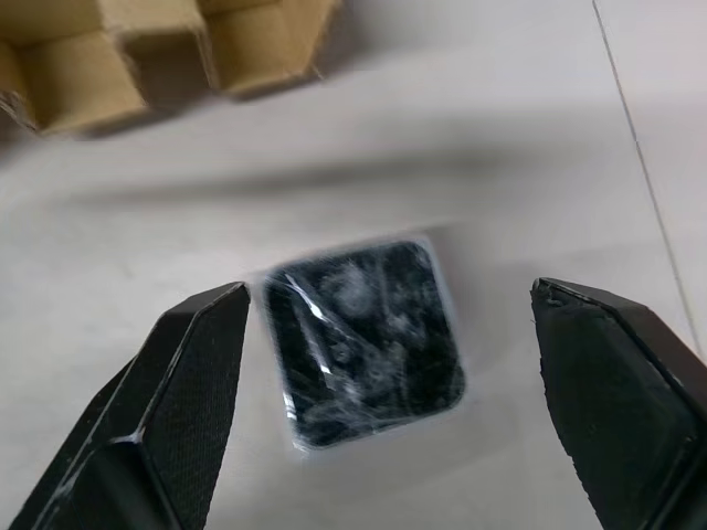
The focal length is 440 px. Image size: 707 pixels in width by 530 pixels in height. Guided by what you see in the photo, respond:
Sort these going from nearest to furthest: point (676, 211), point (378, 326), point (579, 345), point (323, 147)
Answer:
point (579, 345), point (378, 326), point (323, 147), point (676, 211)

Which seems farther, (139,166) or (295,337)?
(139,166)

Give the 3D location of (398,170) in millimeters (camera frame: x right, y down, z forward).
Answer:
(16, -29, 136)

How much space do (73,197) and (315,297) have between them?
0.234ft

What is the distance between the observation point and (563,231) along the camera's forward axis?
0.483ft

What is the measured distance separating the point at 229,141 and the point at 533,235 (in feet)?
0.33

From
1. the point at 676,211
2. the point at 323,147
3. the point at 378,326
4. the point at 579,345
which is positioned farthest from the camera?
the point at 676,211

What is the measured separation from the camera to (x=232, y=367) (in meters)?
0.09

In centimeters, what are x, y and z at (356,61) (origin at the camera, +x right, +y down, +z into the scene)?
(0.3, -6.5, 14.0)

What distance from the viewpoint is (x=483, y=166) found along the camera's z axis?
144 mm

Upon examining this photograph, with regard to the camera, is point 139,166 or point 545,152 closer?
point 139,166

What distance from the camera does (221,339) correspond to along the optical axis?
82 millimetres

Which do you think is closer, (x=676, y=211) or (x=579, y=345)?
(x=579, y=345)

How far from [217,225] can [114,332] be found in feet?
0.12

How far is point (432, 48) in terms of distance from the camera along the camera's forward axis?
149mm

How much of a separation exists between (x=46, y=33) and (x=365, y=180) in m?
0.09

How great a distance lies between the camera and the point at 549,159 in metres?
0.15

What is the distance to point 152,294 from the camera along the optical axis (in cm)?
11.4

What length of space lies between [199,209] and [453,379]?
80 mm

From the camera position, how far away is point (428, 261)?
0.352 ft

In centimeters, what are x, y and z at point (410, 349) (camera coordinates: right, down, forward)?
(1.4, 2.0, 10.1)

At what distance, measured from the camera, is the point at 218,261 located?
0.390ft

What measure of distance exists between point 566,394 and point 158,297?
9.8cm
